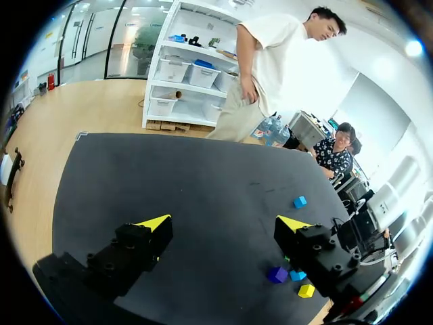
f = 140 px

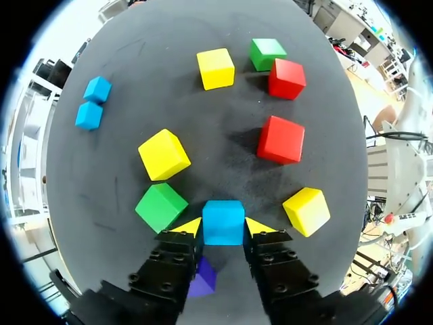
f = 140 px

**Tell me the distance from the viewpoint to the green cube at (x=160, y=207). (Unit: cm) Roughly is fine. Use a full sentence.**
Relative to the camera, the green cube at (x=160, y=207) sits at a depth of 10 cm.

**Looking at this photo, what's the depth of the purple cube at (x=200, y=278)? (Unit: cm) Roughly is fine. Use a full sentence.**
Relative to the camera, the purple cube at (x=200, y=278) sits at a depth of 9 cm.

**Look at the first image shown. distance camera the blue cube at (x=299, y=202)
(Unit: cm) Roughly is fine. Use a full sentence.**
The camera is separated from the blue cube at (x=299, y=202) by 41 cm.

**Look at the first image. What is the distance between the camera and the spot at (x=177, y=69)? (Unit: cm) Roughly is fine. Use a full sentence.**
The camera is separated from the spot at (x=177, y=69) by 104 cm.

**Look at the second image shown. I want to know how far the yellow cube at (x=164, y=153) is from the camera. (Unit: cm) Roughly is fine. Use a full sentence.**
In camera coordinates, the yellow cube at (x=164, y=153) has a depth of 10 cm.

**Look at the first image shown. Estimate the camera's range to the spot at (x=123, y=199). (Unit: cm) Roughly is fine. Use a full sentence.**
From where the picture was taken, the spot at (x=123, y=199) is about 23 cm away.

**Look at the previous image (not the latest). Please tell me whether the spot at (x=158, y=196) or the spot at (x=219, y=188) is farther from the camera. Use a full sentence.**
Of the spot at (x=158, y=196) and the spot at (x=219, y=188), the one with the larger depth is the spot at (x=219, y=188).

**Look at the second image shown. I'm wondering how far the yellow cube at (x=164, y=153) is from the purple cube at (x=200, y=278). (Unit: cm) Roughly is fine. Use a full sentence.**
Between the purple cube at (x=200, y=278) and the yellow cube at (x=164, y=153), the distance is 11 cm.

